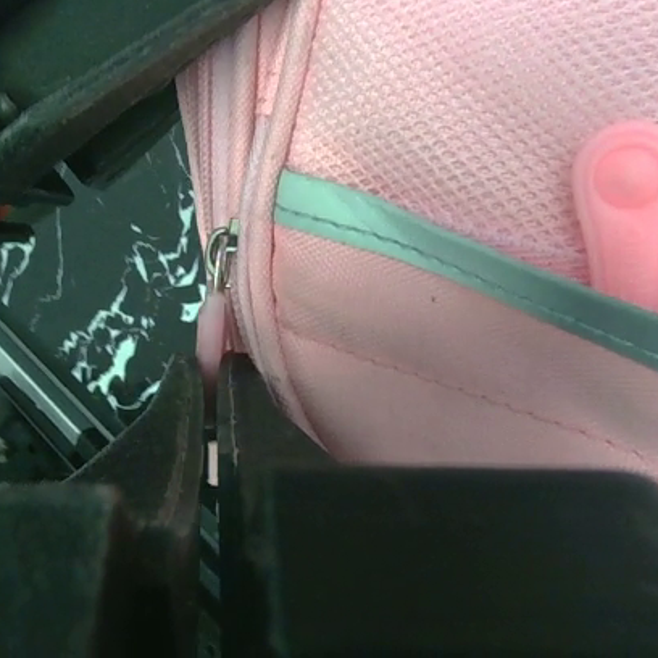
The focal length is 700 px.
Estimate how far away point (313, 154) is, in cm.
13.1
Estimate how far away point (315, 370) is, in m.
0.137
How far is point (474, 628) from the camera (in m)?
0.030
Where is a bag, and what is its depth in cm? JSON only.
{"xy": [516, 295], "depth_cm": 11.7}
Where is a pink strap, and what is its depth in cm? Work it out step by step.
Pixel: (629, 178)
Edges: (613, 296), (640, 122)
Span in pixels = sqrt((640 - 613)^2 + (296 - 122)^2) = 176 px
Physical span: about 2.6 cm
Distance = focal length * physical span / span in pixels = 700 * 2.6 / 176 = 10.3 cm
